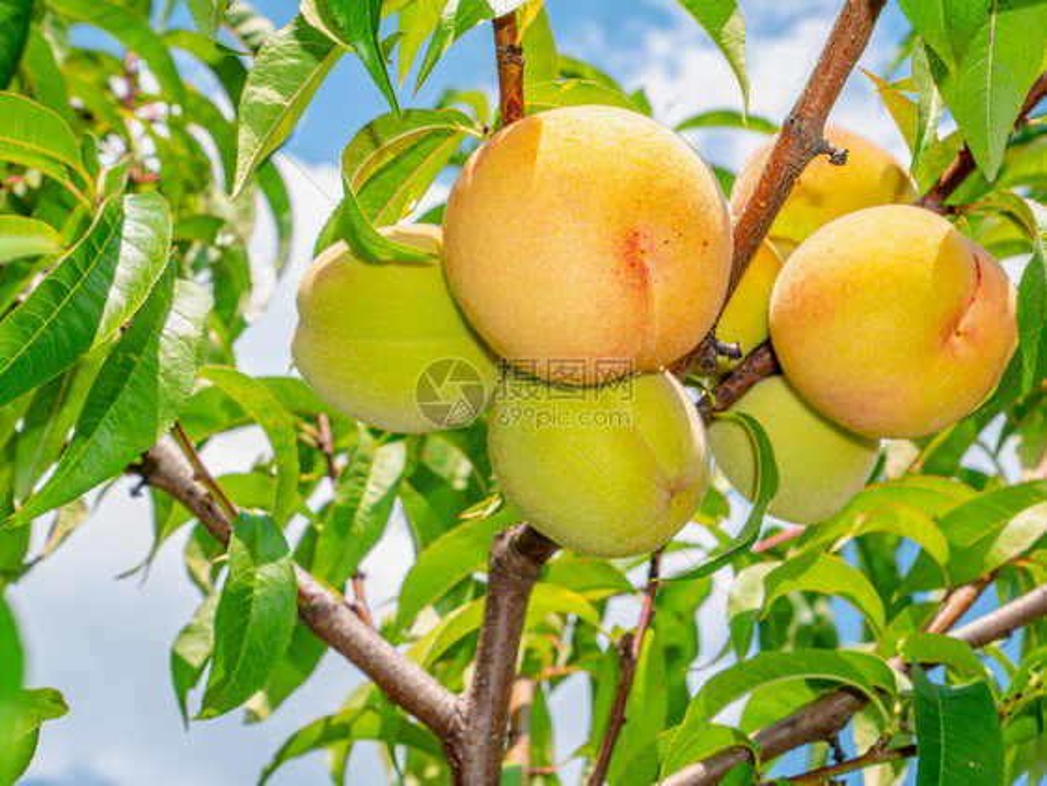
Do you know how wide the peach at pixel (589, 244) is, in cm?
6.6 cm

Is the peach at pixel (589, 244) nearer the camera than the peach tree branch at pixel (315, 602), or is it the reverse?
the peach

Planning a pinch grasp: is the green peach at pixel (600, 460) narrower than the 9.9 cm finger gap?
yes

How far is the green peach at pixel (600, 460) from where the picture was taken, in cm?
35.6 cm

Looking at the peach tree branch at pixel (315, 602), how wide is it, in cm?
1.1 cm

What distance separates the green leaf at pixel (775, 673) from the camera, in cm?
40.0 cm

